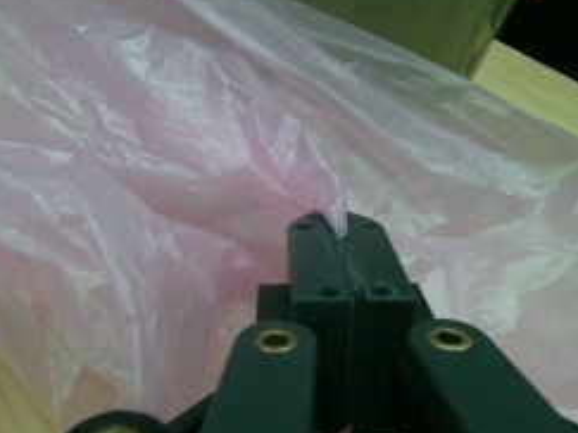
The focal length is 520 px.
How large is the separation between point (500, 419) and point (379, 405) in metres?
0.027

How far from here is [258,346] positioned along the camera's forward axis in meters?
0.069

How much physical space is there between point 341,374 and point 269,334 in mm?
15

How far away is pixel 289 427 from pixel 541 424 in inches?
1.03

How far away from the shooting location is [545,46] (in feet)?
6.035

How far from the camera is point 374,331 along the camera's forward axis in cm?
7.8

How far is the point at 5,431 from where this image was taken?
160 mm

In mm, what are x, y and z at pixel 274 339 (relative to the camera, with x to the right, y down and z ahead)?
(-2, 17, 71)

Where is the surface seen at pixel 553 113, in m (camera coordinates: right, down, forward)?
(0.206, -0.081, 0.402)

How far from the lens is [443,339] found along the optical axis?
0.071 meters

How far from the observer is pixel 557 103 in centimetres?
41.6

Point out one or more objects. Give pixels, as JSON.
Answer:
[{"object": "bag", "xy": [79, 167]}]

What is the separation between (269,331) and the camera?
0.071m

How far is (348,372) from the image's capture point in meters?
0.079
